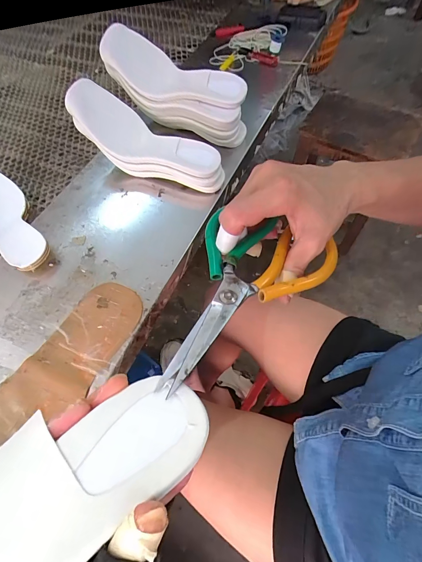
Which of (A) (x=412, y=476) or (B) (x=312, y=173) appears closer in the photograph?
(A) (x=412, y=476)

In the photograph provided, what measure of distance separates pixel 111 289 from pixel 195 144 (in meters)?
0.234

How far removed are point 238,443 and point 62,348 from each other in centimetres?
26.7

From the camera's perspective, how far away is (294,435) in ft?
1.268

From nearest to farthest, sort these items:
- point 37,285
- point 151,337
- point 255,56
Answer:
point 37,285
point 255,56
point 151,337

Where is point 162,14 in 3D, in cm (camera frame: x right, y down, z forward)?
(-12.3, -67.8, 75.2)

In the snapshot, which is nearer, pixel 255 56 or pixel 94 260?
pixel 94 260

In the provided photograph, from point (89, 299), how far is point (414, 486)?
1.140 feet

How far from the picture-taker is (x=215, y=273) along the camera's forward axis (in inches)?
8.60

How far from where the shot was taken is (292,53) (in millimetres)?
645

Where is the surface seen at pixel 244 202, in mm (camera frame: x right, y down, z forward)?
(24, -56, 213)

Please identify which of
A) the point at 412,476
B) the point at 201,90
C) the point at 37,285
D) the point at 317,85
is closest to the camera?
the point at 412,476

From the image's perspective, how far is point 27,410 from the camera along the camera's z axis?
314mm

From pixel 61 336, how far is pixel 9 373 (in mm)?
65

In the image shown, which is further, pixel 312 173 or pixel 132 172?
pixel 132 172

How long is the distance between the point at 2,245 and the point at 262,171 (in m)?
0.368

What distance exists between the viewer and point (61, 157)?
535 mm

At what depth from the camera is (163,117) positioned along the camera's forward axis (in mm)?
472

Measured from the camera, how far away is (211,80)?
41.9 centimetres

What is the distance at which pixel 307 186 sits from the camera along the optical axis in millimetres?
219

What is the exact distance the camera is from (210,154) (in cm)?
41.9

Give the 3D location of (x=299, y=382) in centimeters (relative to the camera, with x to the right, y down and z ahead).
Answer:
(13.4, 15.4, 44.9)

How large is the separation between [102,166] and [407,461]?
1.694ft
